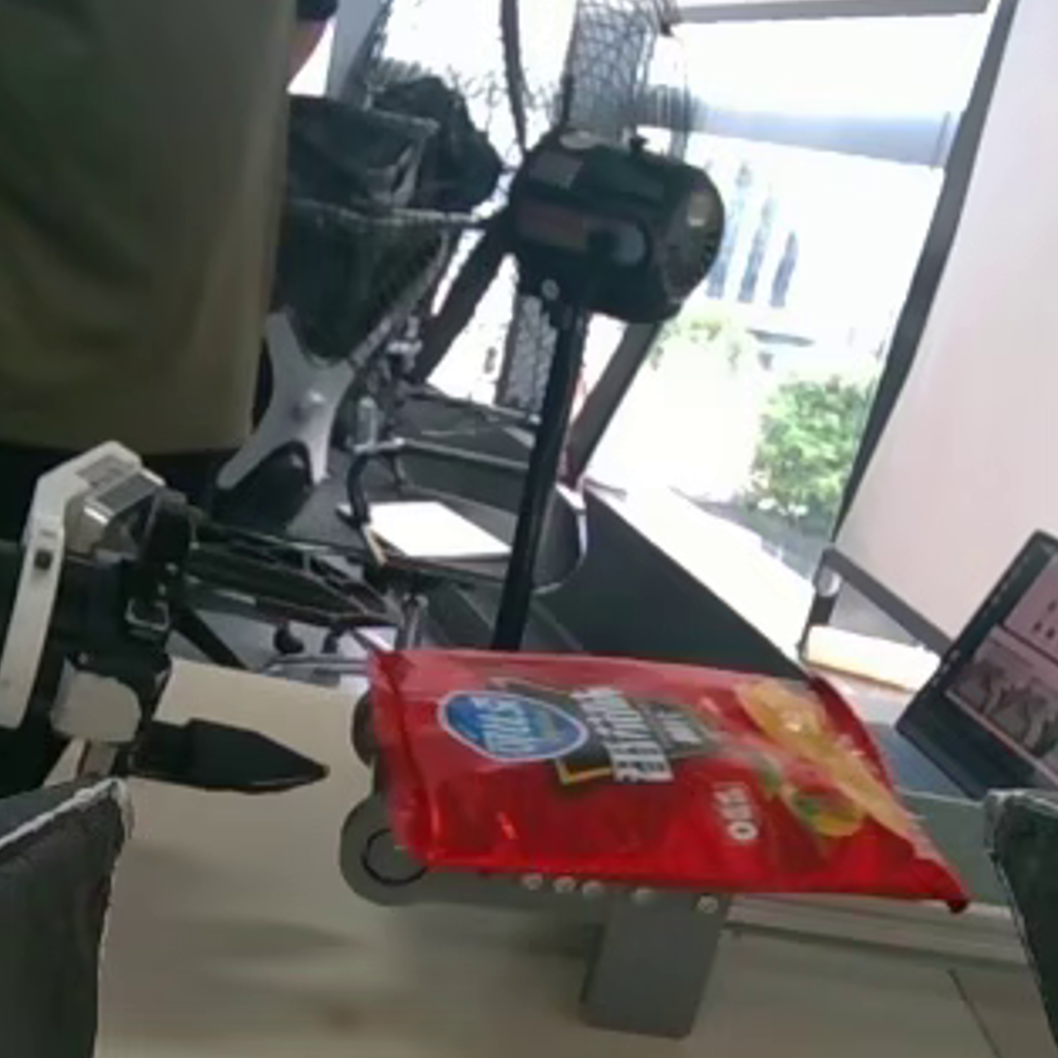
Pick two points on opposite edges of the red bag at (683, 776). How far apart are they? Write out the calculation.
True size ≈ 18.6 cm
Endpoints: (382, 754), (893, 792)
Size in the image = √((893 - 382)² + (792 - 754)²) = 512 px
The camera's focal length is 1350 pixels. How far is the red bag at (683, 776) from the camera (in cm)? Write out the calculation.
Depth = focal length · true size / size in the image = 1350 · 18.6 / 512 = 49.0 cm
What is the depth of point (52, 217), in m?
0.905
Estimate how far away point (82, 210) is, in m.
0.907
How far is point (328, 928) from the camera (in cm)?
49.2
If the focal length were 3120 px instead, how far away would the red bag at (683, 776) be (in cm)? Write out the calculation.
Depth = focal length · true size / size in the image = 3120 · 18.6 / 512 = 113.3 cm
